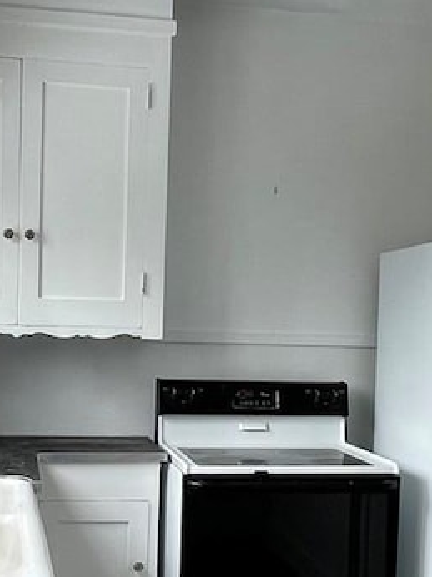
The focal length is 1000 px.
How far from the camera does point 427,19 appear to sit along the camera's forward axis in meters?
3.98

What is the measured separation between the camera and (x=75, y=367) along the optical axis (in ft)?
12.1

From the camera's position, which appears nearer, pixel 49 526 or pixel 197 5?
pixel 49 526

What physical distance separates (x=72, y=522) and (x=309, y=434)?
1011 millimetres

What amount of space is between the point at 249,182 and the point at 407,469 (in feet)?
4.02

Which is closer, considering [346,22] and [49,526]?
[49,526]

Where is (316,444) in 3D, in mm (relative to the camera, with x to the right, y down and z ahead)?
(381, 596, 3796)

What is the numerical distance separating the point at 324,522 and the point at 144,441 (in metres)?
0.75

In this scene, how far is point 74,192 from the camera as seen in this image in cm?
336

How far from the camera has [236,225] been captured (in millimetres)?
3860

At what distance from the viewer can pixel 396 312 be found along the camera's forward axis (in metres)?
3.70

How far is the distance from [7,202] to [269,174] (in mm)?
1070

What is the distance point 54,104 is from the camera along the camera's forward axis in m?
3.36

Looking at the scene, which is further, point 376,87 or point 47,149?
point 376,87

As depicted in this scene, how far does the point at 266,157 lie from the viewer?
3897 mm

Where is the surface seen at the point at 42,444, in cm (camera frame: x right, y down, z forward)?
(-60, 54, 343)

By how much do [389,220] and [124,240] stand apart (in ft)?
3.78

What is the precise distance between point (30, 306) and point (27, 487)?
1.05 m

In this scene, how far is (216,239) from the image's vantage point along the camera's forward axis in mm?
3839

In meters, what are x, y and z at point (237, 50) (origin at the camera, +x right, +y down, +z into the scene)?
(0.08, -0.87, 3.89)

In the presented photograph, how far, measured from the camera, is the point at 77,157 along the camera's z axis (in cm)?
337
